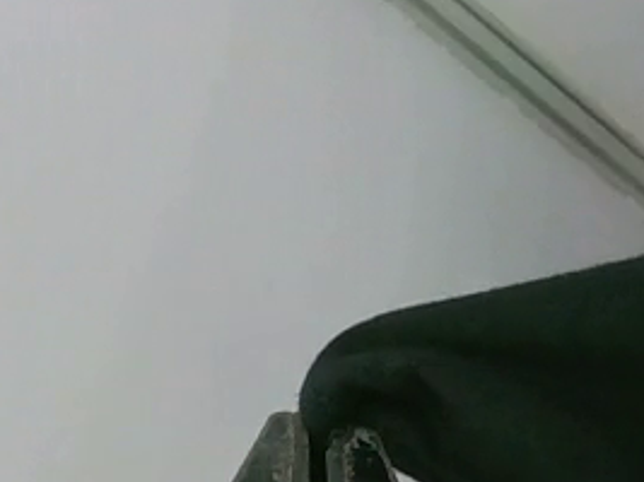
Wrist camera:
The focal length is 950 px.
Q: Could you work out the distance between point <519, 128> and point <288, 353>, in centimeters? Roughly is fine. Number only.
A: 33
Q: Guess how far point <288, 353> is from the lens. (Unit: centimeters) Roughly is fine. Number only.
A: 51
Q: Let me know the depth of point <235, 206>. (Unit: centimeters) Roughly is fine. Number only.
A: 53
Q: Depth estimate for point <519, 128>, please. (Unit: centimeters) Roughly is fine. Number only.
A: 75
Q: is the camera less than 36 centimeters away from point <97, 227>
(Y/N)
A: N.
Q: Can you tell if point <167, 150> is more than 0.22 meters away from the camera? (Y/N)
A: Y.
